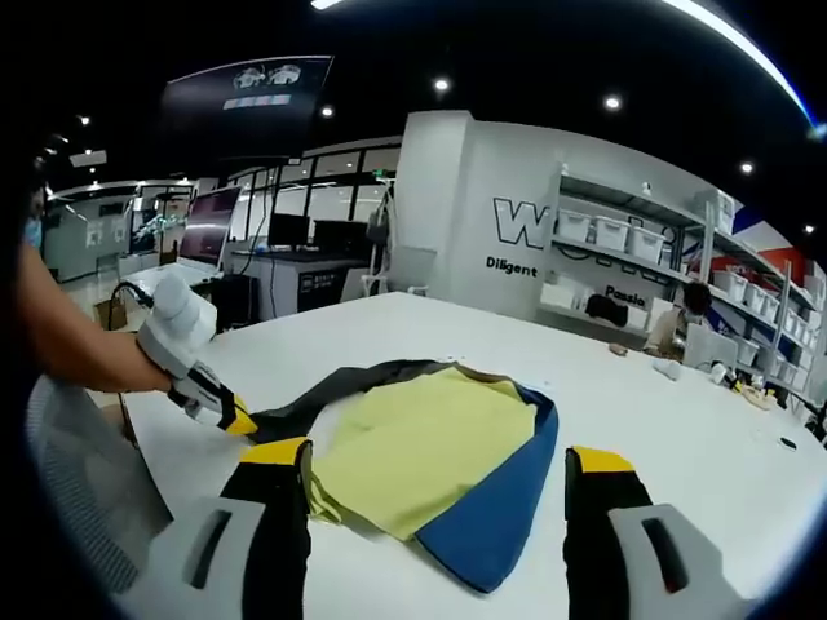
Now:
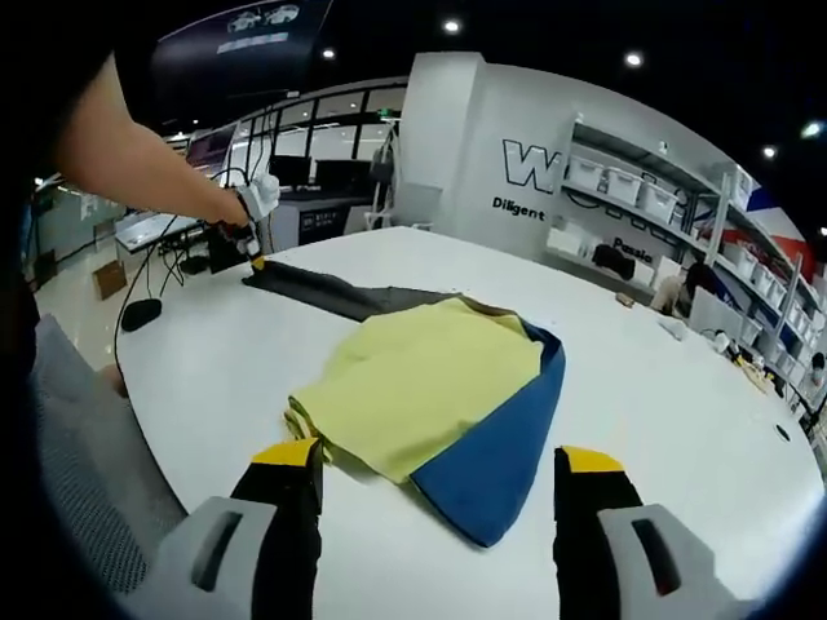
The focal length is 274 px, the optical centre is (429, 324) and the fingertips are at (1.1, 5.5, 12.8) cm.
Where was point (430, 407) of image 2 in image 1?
[432, 472]
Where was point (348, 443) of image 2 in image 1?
[356, 505]
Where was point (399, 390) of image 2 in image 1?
[403, 458]
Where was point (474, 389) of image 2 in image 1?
[472, 454]
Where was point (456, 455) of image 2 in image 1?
[457, 514]
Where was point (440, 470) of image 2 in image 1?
[442, 528]
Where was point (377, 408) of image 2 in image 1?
[383, 475]
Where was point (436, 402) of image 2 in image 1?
[436, 468]
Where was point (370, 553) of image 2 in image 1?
[377, 599]
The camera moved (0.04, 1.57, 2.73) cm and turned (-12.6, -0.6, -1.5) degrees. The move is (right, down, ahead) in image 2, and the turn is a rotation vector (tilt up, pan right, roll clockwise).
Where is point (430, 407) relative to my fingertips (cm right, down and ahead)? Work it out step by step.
In image 1: (432, 472)
Lens distortion: small
Without the rotation = (432, 472) rotated by (12.6, 0.6, 1.5) degrees = (432, 401)
Parallax in y = 401 - 407 = -6 px, too small to triangulate
Estimated depth ≈ 26.4 cm
Right of the camera ≈ 0.1 cm
Down from the camera ≈ 8.3 cm
Offset = (right, down, depth) - fingertips = (0.1, 8.3, 26.4) - (1.1, 5.5, 12.8) = (-1.0, 2.8, 13.6) cm
Between the fingers? no
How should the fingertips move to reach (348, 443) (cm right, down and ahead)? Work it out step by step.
In image 1: (356, 505)
Lens distortion: too large to triangulate
Estimated depth ≈ 20.2 cm
Right of the camera ≈ -6.7 cm
Down from the camera ≈ 9.8 cm
Offset = (right, down, depth) - fingertips = (-6.7, 9.8, 20.2) - (1.1, 5.5, 12.8) = (-7.8, 4.3, 7.4) cm
Between the fingers? no
